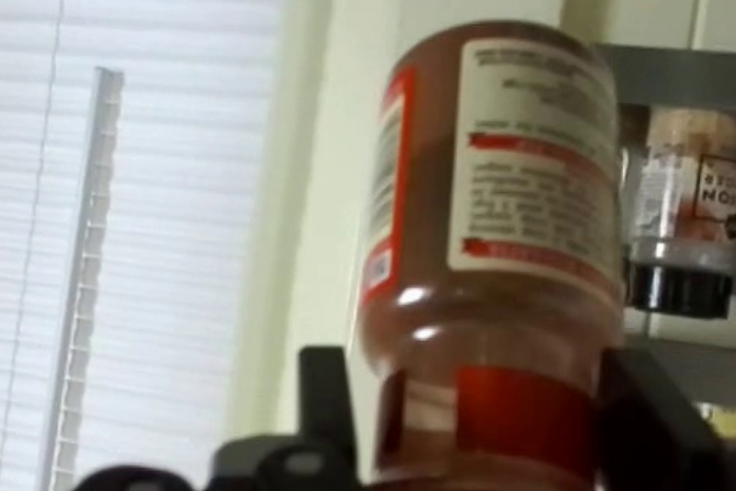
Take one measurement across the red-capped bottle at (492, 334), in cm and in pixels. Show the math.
Actual size ≈ 4.1 cm
Edges: (358, 338), (620, 331)
Apparent size = √((620 - 358)² + (338 - 331)²) = 262 px
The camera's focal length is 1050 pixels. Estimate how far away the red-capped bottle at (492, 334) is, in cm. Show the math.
Distance = focal length × actual size / apparent size = 1050 × 4.1 / 262 = 16.4 cm
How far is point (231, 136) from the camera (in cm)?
68.0
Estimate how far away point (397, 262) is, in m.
0.166
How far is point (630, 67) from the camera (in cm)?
44.2
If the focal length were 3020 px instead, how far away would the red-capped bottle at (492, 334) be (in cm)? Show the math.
Distance = focal length × actual size / apparent size = 3020 × 4.1 / 262 = 47.3 cm
